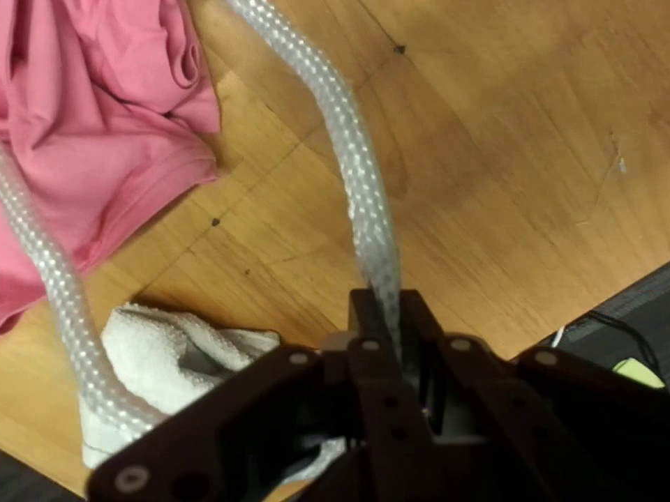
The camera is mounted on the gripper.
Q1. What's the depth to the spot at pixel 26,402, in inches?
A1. 15.9 in

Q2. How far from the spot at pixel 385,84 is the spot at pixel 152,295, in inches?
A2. 8.3 in

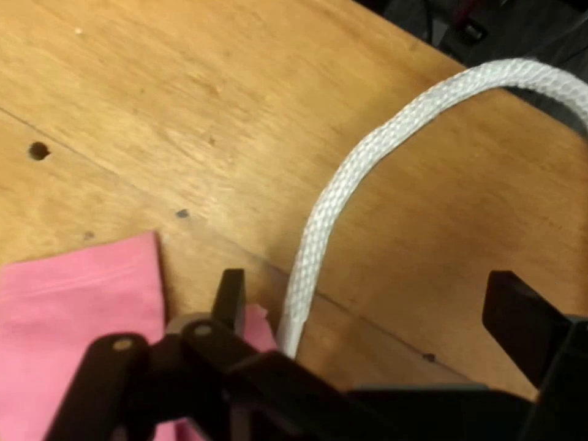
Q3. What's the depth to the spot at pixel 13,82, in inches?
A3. 8.7 in

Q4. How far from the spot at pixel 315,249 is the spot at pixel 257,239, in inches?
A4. 1.2 in

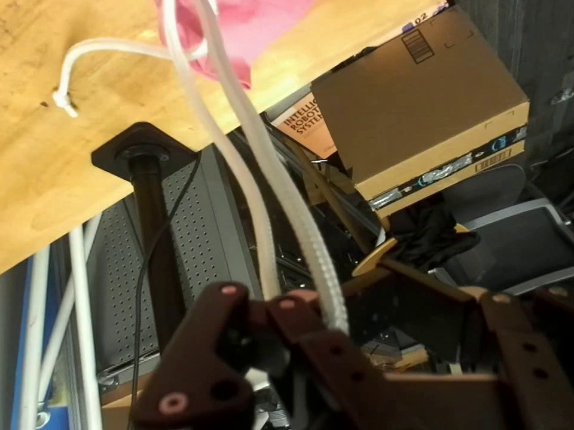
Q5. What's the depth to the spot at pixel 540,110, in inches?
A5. 99.6 in

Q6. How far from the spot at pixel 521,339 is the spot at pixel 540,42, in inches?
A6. 92.5 in

